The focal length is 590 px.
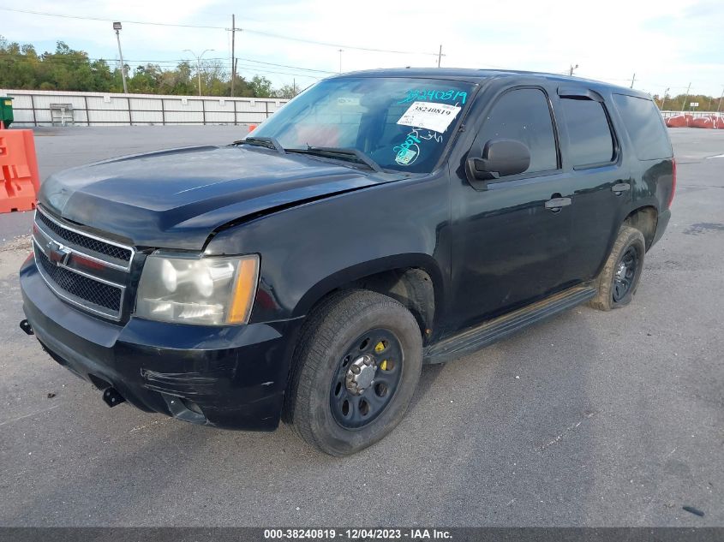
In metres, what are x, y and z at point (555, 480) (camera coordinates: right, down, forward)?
(0.93, 1.01, 2.82)

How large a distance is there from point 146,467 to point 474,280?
197cm

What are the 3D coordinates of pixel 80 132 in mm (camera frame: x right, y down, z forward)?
(-14606, -7192, 30328)

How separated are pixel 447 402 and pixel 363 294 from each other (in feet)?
3.59

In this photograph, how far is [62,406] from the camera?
3336mm

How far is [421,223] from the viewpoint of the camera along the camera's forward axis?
2.95 meters

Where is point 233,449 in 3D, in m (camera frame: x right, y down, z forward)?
(-0.66, 0.91, 3.00)

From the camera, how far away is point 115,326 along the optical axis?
2467 mm

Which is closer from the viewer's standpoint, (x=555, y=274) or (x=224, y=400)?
(x=224, y=400)

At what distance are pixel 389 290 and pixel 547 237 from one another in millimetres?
1267

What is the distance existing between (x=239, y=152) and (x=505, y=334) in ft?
6.59

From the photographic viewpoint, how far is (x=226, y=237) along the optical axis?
2320mm

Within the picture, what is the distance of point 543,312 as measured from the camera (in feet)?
13.3

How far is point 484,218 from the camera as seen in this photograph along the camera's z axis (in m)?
3.29

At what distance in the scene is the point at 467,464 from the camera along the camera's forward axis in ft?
9.64

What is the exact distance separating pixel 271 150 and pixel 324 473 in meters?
1.99

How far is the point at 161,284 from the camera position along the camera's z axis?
236cm

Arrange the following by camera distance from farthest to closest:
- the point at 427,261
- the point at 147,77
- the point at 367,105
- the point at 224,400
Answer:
1. the point at 147,77
2. the point at 367,105
3. the point at 427,261
4. the point at 224,400

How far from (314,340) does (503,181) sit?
156cm

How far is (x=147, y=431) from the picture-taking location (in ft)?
10.2

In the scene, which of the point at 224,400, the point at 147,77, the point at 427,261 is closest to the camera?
the point at 224,400

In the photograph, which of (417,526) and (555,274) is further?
(555,274)

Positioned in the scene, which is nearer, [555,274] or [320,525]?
[320,525]
